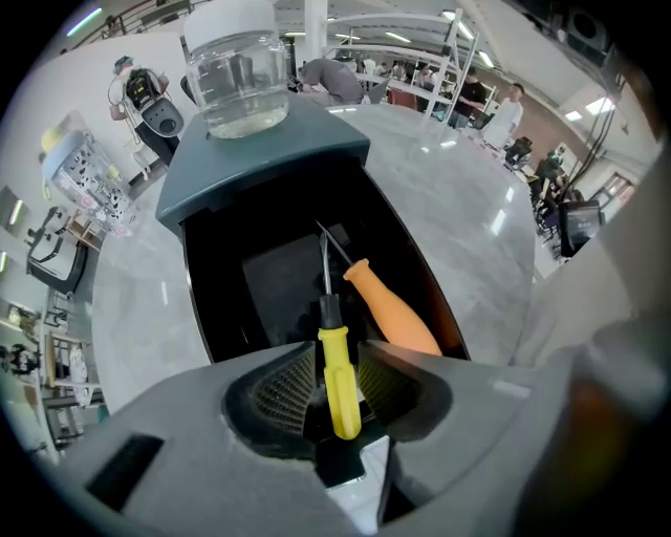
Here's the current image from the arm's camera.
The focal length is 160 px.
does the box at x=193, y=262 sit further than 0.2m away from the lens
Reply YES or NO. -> NO
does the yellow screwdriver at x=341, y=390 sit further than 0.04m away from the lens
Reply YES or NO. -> YES
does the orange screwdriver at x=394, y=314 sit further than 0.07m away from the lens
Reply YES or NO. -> YES
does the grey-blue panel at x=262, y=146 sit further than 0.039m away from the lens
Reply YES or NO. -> YES
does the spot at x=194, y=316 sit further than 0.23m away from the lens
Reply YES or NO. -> NO
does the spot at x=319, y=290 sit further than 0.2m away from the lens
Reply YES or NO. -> NO
